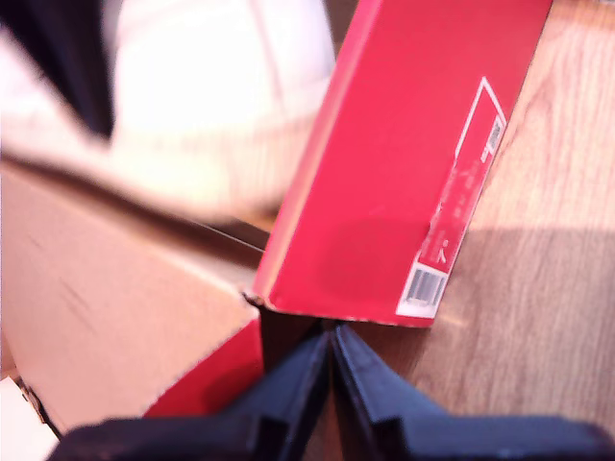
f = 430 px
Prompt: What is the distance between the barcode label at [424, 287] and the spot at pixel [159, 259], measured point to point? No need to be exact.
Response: 9 cm

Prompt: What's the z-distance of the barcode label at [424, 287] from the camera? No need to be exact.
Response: 16 cm

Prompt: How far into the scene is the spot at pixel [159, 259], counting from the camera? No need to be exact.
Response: 12 cm

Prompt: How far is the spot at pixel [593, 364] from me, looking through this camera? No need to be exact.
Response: 15 cm

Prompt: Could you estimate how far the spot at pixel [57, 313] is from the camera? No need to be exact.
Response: 22 cm

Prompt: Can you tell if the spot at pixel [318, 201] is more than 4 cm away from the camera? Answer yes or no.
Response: Yes

